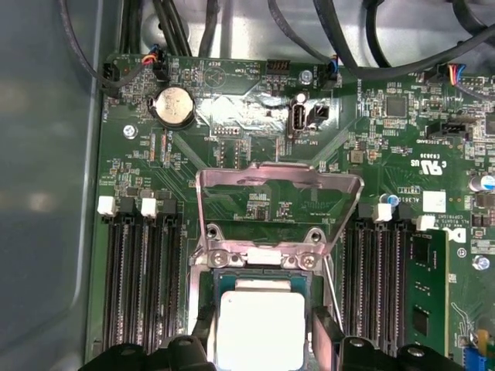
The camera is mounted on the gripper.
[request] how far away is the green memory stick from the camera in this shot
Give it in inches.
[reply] 5.7 inches
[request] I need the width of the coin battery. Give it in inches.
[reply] 0.9 inches
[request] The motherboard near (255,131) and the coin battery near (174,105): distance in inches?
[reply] 1.8 inches
